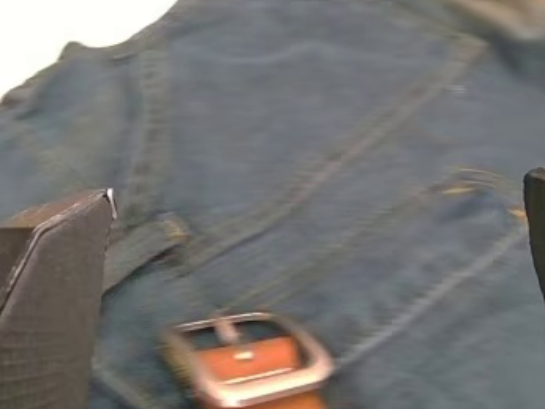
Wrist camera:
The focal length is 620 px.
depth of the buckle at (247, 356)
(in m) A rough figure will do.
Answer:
0.18
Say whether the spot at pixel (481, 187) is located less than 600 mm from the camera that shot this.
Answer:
yes
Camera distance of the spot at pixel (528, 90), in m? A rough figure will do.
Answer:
0.29
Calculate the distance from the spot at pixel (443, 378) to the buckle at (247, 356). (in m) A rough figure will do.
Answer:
0.07
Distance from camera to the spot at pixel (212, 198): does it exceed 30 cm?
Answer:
no
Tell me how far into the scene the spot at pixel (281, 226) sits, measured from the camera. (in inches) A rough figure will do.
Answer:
9
